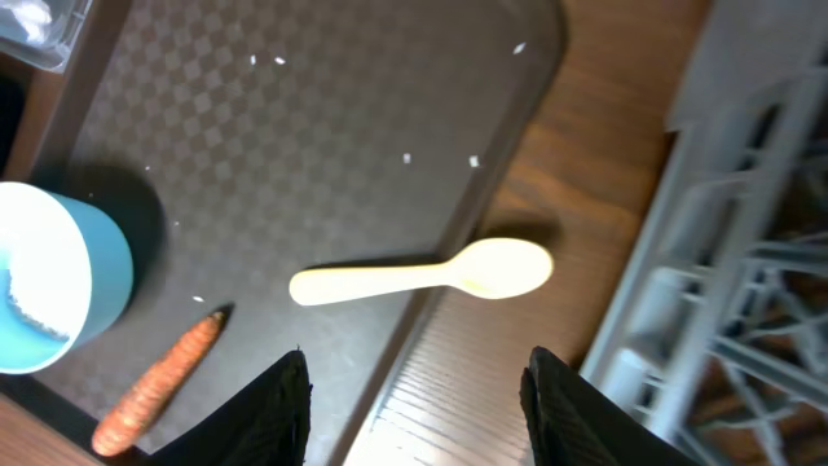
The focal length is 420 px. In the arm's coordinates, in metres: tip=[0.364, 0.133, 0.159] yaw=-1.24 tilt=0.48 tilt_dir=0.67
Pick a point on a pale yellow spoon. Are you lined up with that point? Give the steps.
Pale yellow spoon: pixel (498, 269)
Spot straight below the gripper: (456, 292)
Gap right in the image ≈ 0.025 m
Gap up in the image ≈ 0.015 m
Image right, in the arm's axes = (cos(yaw), sin(yaw)) = (cos(-1.24), sin(-1.24)) = (0.325, -0.946)
Image up, in the arm's axes = (-sin(yaw), cos(yaw)) = (0.946, 0.325)
Move = gap right × image right + gap up × image up = 0.025 × (0.325, -0.946) + 0.015 × (0.946, 0.325) = (0.022, -0.019) m
Target = tip + move = (0.364, 0.133) + (0.022, -0.019) = (0.386, 0.114) m
Distance to move = √(0.022² + (-0.019)²) = 0.029 m
Lined up (within 0.02 m)? 0.029 ≥ 0.02, so no
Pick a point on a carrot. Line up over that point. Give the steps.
Carrot: pixel (124, 425)
Spot straight below the gripper: (456, 292)
Gap right in the image ≈ -0.218 m
Gap up in the image ≈ -0.093 m
Image right, in the arm's axes = (cos(yaw), sin(yaw)) = (cos(-1.24), sin(-1.24)) = (0.325, -0.946)
Image up, in the arm's axes = (-sin(yaw), cos(yaw)) = (0.946, 0.325)
Move = gap right × image right + gap up × image up = -0.218 × (0.325, -0.946) + (-0.093) × (0.946, 0.325) = (-0.159, 0.176) m
Target = tip + move = (0.364, 0.133) + (-0.159, 0.176) = (0.205, 0.309) m
Distance to move = √((-0.159)² + 0.176²) = 0.237 m
Lined up already (within 0.02 m)? 0.237 ≥ 0.02, so no
